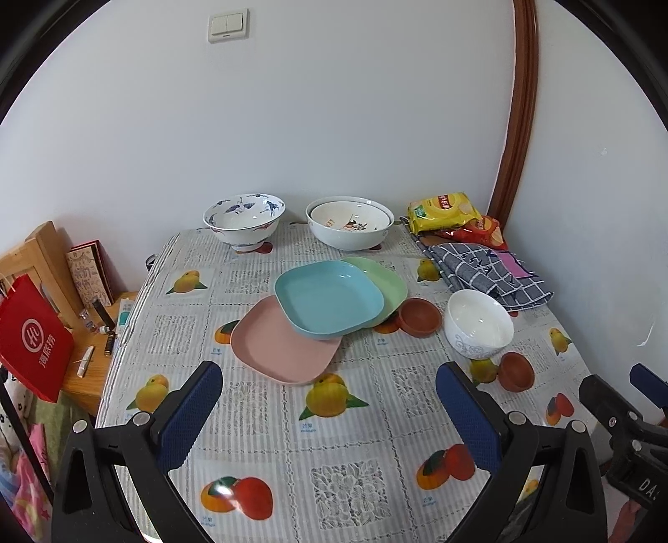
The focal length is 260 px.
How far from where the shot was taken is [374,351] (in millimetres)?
364

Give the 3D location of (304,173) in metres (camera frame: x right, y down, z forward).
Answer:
(-0.061, -0.289, 0.584)

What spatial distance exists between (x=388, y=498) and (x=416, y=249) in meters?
0.512

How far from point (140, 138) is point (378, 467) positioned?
2.639 feet

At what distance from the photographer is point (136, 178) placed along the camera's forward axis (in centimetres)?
48.4

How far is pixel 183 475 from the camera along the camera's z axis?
0.204 meters

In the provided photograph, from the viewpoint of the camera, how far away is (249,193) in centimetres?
58.9

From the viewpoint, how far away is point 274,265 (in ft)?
1.640

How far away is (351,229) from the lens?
1.963 feet

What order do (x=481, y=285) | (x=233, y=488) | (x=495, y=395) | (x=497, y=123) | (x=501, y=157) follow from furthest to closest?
(x=501, y=157), (x=497, y=123), (x=481, y=285), (x=495, y=395), (x=233, y=488)

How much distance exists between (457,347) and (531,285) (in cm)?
30.5

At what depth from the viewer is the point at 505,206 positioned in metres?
0.666

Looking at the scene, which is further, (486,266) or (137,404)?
(486,266)

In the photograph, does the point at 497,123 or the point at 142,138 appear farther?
the point at 497,123

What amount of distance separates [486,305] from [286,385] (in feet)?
1.118

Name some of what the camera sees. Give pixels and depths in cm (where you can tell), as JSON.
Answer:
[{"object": "folded checked cloth", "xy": [484, 267]}, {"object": "green plate", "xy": [384, 279], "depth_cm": 46.5}, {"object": "red bag", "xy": [31, 338]}, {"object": "pink plate", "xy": [271, 346], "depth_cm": 35.4}, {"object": "large white bowl", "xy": [350, 221], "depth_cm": 62.4}, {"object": "blue plate", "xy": [330, 297], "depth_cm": 39.2}]

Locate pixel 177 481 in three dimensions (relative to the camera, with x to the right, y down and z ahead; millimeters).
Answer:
(-176, 220, 195)

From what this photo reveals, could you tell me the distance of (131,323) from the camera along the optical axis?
1.181ft
